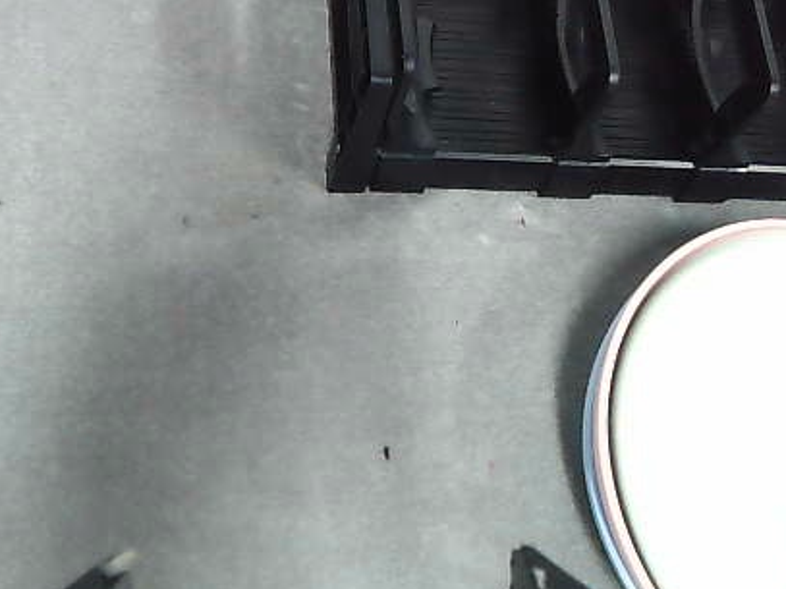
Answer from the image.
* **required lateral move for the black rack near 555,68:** Right.
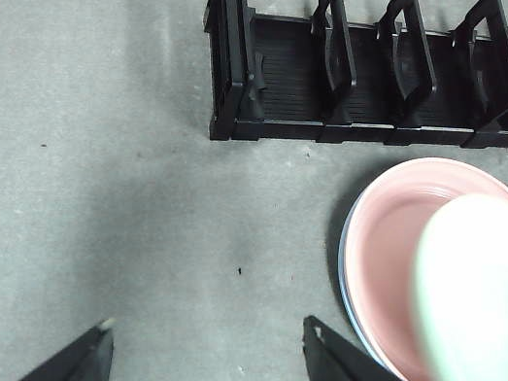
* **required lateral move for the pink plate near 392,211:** Right.
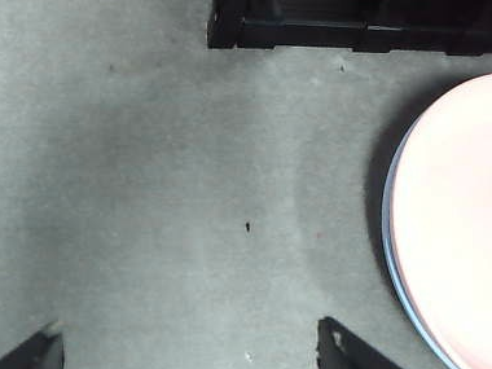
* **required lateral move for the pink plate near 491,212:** Right.
